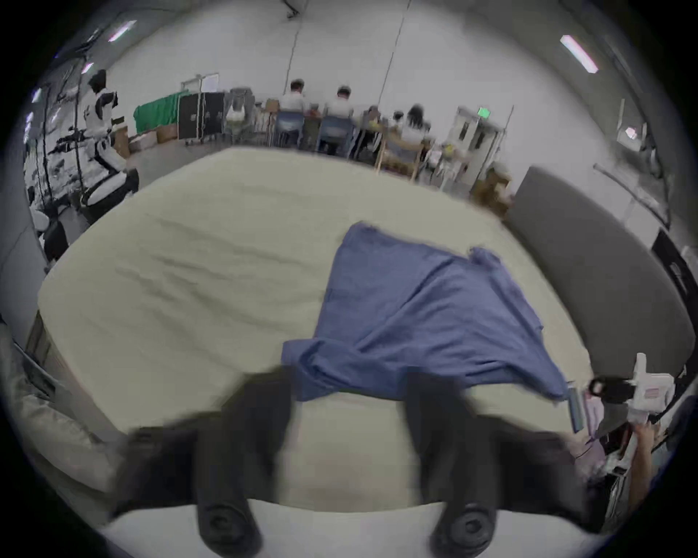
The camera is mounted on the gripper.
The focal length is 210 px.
Which one is farther, camera-wise: the spot at pixel column 382, row 417 or the spot at pixel column 314, row 285? Answer in a sentence.
=> Comparing how far the spot at pixel column 382, row 417 and the spot at pixel column 314, row 285 are from the camera, the farther is the spot at pixel column 314, row 285.
How far is the spot at pixel column 220, row 152 from where the picture was taken? Answer in a sentence.
=> The camera sees the spot at pixel column 220, row 152 at a depth of 102.8 cm.
Now determine: the spot at pixel column 252, row 135 or the spot at pixel column 298, row 360, which is farther from the camera? Answer in a sentence.
=> Between the spot at pixel column 252, row 135 and the spot at pixel column 298, row 360, the one lying at greater depth is the spot at pixel column 252, row 135.
How far is the spot at pixel column 382, row 417 located from the spot at pixel column 314, row 285? Answer in a sentence.
=> In the real scene, the spot at pixel column 382, row 417 and the spot at pixel column 314, row 285 are separated by 25.8 cm, point to point.
How much distance separates the camera from the spot at pixel column 425, row 295? Answer in a sentence.
=> The spot at pixel column 425, row 295 has a depth from the camera of 42.1 cm.
camera to the spot at pixel column 335, row 162 distance pls
Answer in a sentence.
=> Looking through the camera, the spot at pixel column 335, row 162 is about 115.1 cm away.
